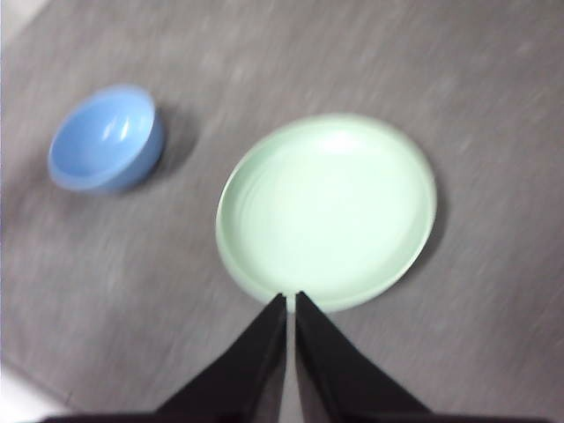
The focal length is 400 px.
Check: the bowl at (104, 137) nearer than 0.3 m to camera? no
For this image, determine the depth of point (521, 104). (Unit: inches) 15.0 in from the camera.
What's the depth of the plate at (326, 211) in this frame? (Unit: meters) The camera is 0.381 m from the plate at (326, 211).
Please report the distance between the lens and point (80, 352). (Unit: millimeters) About 388 mm.
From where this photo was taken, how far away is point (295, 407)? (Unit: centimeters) Depth: 31.2 cm.
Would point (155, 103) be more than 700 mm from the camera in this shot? no
